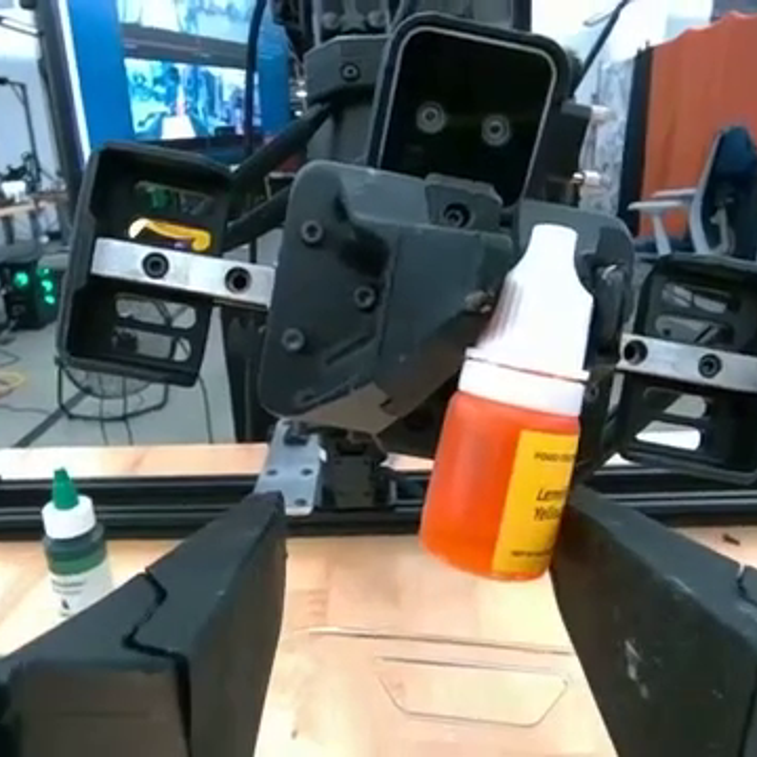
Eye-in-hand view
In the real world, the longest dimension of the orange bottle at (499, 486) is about 47mm.
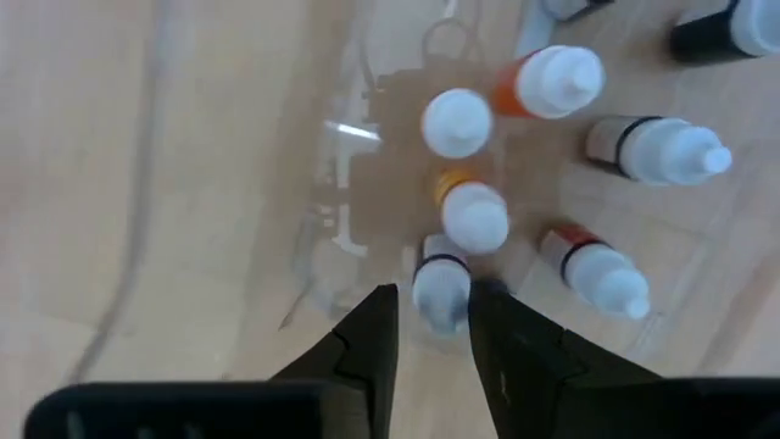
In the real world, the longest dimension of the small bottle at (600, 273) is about 40mm.
